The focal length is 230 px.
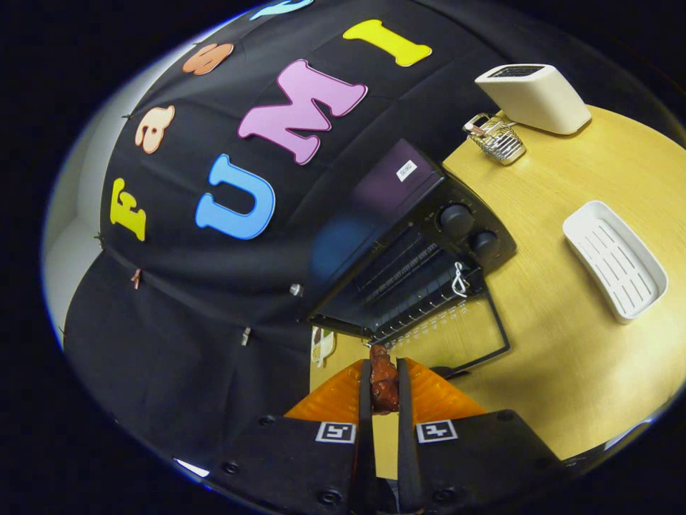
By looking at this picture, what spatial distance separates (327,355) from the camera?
0.64m

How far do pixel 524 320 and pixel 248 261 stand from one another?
0.91 metres

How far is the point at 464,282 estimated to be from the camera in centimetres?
28.6

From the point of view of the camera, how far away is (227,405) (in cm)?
74.3

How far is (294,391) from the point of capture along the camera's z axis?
0.86 m

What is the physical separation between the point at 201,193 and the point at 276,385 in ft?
3.08

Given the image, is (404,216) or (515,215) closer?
(404,216)

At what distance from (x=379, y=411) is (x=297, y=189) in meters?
0.76

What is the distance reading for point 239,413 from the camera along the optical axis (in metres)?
0.73

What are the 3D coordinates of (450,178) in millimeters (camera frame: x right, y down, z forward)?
(103, -92, 203)

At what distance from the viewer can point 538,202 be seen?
0.27m

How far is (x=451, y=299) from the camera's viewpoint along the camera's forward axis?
1.038 ft

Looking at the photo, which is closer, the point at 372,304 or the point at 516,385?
the point at 516,385

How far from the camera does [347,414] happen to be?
78mm

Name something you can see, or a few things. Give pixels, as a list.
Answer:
- white slotted tray [614,261]
- cream-white toaster [536,96]
- small wire basket [499,139]
- black toaster oven [411,239]

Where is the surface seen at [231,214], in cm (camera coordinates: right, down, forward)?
(-41.7, -18.0, 78.8)

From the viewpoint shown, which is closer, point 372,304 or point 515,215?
point 515,215

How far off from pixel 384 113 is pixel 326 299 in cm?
63.7
